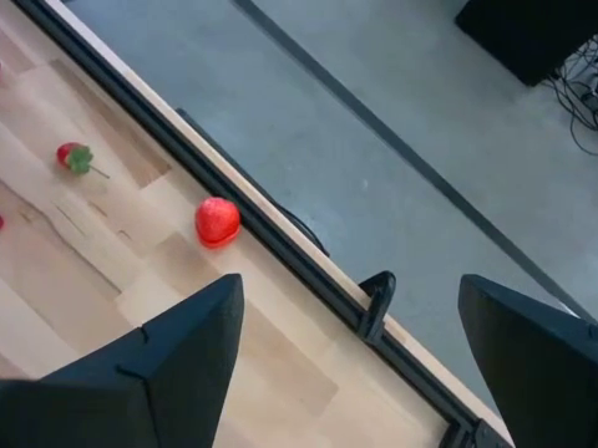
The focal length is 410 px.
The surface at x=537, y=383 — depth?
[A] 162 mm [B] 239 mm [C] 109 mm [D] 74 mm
D
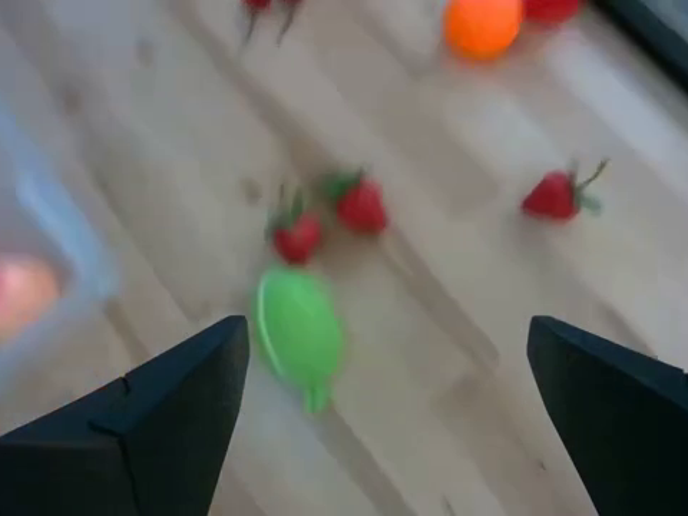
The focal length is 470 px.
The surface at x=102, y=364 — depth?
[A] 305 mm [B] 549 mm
A
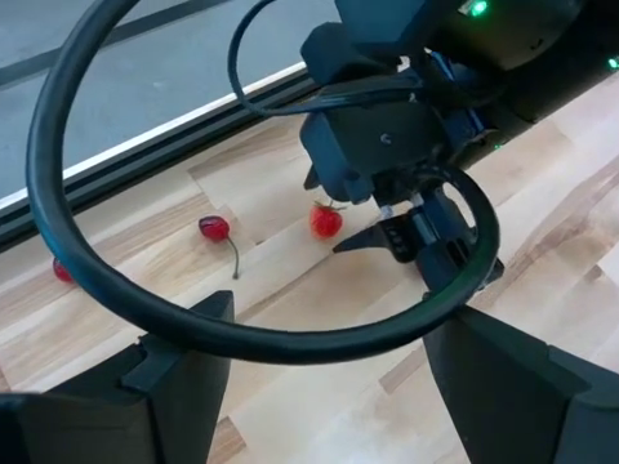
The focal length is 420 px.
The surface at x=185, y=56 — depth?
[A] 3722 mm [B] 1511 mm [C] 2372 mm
B
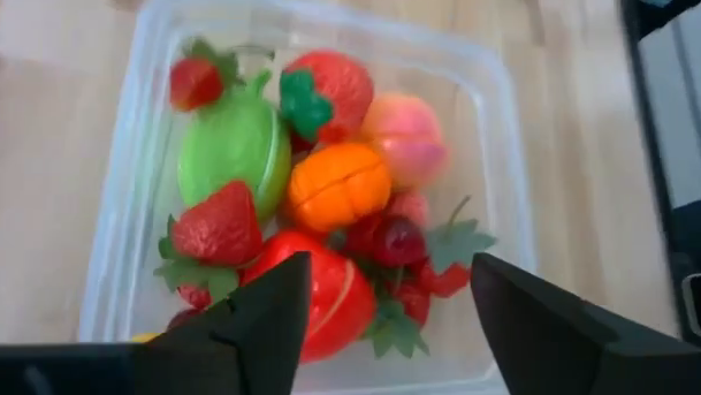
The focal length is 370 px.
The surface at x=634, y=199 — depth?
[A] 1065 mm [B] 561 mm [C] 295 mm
C
